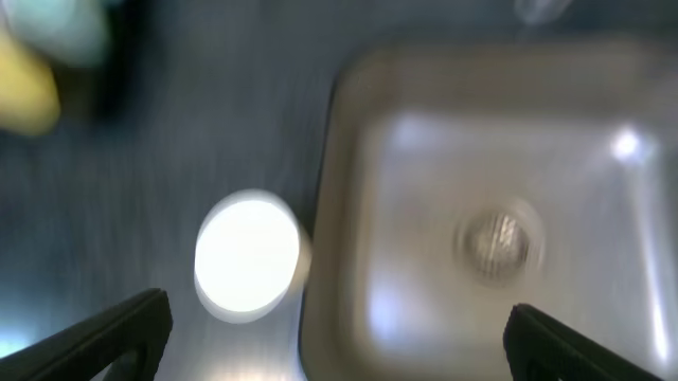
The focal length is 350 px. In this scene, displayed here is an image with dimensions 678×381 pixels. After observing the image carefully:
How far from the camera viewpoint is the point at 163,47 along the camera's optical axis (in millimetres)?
438

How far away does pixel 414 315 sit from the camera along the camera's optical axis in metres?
0.33

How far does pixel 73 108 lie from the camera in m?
0.43

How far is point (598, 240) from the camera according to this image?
1.057 feet

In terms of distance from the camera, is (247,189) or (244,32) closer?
(247,189)

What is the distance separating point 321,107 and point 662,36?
349mm

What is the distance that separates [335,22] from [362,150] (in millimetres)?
159

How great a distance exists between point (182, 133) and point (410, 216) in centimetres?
27.1

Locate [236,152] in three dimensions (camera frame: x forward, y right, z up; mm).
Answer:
(376, -109, 45)

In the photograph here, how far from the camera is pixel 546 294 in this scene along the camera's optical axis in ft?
1.03

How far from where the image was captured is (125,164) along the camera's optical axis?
15.55 inches

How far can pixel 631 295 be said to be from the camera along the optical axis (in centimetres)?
30.3

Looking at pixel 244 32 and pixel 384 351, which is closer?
pixel 384 351

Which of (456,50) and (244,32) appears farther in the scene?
(244,32)

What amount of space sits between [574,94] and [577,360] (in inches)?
15.42

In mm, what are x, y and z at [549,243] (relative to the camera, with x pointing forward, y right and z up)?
(328, 202, -48)

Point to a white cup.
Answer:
(248, 254)

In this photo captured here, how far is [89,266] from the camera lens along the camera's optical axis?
1.186ft
